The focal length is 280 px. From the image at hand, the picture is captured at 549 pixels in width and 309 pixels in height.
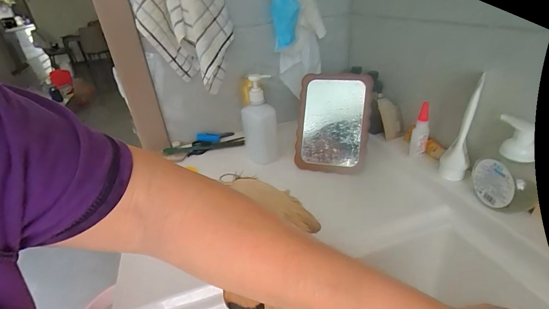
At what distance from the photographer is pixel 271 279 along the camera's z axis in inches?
7.10

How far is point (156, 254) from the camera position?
21.9cm

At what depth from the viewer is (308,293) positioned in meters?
0.172

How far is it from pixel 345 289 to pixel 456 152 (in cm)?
42.8

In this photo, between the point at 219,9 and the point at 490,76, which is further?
the point at 219,9

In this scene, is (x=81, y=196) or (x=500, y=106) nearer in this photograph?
(x=81, y=196)

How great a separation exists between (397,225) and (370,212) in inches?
1.98

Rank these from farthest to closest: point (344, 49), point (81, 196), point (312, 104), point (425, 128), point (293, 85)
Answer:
point (344, 49)
point (293, 85)
point (312, 104)
point (425, 128)
point (81, 196)

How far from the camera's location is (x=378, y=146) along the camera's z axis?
64.0 centimetres

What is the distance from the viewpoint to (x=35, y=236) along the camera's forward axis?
0.566 feet

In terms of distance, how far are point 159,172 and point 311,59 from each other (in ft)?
2.081

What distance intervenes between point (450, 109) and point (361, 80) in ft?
0.591

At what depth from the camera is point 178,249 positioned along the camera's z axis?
0.689ft

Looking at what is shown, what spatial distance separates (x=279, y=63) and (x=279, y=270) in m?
0.652

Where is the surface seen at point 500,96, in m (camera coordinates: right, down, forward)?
(0.390, -0.100, 0.487)

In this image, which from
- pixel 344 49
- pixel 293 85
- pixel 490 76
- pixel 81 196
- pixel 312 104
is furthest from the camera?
pixel 344 49

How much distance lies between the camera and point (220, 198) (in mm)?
210

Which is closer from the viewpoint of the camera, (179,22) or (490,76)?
(490,76)

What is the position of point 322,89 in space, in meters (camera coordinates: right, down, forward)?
(0.108, -0.145, 0.632)

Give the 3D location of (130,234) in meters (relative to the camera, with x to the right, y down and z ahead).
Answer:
(-0.108, 0.059, 0.210)

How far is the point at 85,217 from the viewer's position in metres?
0.184

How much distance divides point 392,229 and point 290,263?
37.4 cm

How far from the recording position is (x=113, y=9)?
1.967 ft
